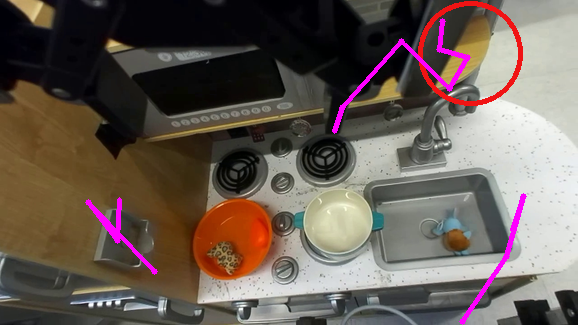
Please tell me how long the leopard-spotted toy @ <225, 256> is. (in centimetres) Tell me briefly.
Around 7 cm, longest side.
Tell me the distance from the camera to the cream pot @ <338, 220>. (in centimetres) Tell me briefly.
It's roughly 65 cm from the lens.
